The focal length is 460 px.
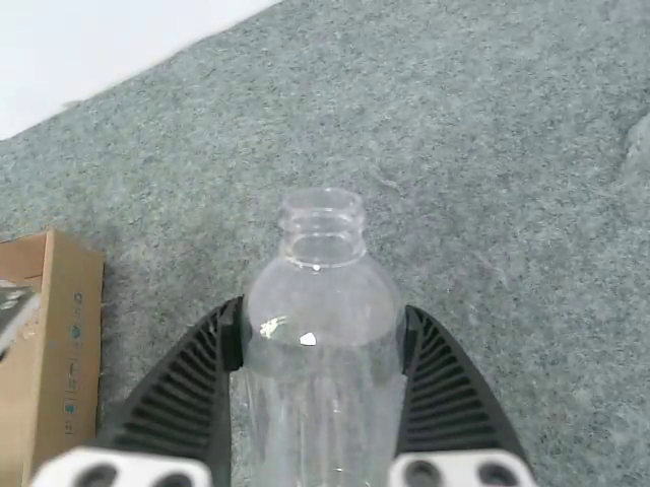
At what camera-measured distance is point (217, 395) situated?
9.8cm

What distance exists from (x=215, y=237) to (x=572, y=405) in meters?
0.266

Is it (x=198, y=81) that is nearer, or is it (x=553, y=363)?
(x=553, y=363)

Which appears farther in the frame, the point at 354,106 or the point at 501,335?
the point at 354,106

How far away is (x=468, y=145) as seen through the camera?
14.48 inches

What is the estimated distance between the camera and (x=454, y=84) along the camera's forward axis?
0.400m

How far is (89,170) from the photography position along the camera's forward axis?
41.2 centimetres

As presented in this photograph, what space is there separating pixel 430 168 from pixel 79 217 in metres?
0.294

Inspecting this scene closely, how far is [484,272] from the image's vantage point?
315 millimetres

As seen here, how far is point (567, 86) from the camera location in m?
0.381

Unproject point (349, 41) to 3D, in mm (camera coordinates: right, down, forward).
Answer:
(14, -196, 443)

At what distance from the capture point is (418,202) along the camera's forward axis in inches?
13.78

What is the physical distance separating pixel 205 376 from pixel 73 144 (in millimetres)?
411

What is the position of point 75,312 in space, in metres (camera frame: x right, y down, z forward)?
(-0.170, 0.045, 0.302)

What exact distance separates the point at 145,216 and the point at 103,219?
3.7cm

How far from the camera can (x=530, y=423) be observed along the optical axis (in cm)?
25.5

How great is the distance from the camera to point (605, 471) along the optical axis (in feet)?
0.780

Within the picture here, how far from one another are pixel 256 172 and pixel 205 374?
297 millimetres

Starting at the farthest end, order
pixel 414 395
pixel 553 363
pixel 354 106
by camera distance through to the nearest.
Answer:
pixel 354 106
pixel 553 363
pixel 414 395

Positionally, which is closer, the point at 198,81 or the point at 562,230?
the point at 562,230

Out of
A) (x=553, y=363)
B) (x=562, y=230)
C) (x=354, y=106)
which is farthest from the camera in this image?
(x=354, y=106)

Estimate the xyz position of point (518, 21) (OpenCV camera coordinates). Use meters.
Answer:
(0.168, -0.205, 0.422)
